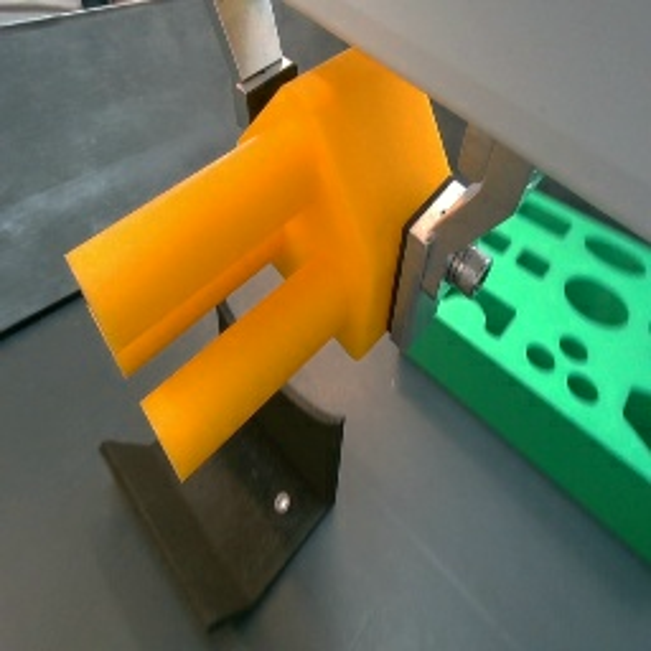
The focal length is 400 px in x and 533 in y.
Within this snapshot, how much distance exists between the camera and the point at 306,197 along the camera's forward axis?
0.113 meters

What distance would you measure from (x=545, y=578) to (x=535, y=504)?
0.134 ft

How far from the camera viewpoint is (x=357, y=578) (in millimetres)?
255

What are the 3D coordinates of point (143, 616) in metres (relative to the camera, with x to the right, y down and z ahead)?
(-0.105, 0.131, 0.236)

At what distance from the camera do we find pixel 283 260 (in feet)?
0.451

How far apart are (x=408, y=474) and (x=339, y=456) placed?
0.246 feet

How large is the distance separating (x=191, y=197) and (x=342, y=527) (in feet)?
0.730

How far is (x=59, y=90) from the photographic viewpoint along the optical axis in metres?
0.402

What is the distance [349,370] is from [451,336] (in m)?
0.090

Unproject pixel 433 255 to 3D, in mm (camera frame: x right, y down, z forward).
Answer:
(32, -14, 109)

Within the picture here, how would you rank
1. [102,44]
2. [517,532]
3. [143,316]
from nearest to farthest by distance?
[143,316] < [517,532] < [102,44]

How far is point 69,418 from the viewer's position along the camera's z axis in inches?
12.27

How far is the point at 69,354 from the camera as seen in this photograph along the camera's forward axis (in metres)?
0.348

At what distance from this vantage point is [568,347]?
323 millimetres

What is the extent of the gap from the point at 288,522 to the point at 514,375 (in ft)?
0.599

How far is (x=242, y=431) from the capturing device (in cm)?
30.5

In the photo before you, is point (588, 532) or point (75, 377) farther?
point (75, 377)

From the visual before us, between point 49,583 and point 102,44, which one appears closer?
point 49,583

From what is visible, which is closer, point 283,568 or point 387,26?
point 387,26

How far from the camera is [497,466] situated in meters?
0.306

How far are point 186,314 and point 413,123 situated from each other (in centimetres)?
7.9

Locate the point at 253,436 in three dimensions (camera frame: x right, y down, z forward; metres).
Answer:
(-0.050, 0.063, 0.303)

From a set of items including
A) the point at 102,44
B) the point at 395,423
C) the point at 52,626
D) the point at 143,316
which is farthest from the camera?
the point at 102,44
